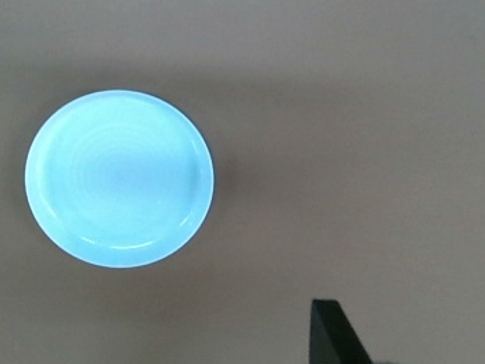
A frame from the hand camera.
Tell me how much farther the gripper must advance to line up with the plate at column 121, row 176. Give it in mm. Roughly is fine. Just the number.
=> 383
sideways offset the plate vs gripper
Give it in mm. Roughly is fine.
=> 58 left
